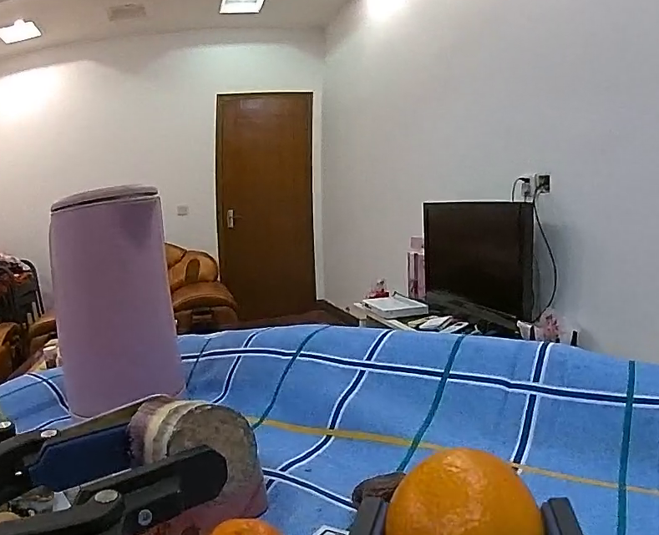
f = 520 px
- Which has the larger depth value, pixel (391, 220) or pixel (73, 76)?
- Pixel (73, 76), I'd say.
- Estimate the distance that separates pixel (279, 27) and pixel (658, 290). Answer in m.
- Best guess: 4.23 m.
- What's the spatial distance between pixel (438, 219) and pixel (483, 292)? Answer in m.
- ~0.46 m
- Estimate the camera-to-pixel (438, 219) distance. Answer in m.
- It's roughly 2.32 m from the lens.
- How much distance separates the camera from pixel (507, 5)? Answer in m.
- Its depth is about 1.99 m.
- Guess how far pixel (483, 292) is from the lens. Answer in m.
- I'd estimate 2.01 m.
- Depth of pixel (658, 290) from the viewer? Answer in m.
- It's 1.31 m away.
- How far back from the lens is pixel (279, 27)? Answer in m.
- Around 4.49 m.
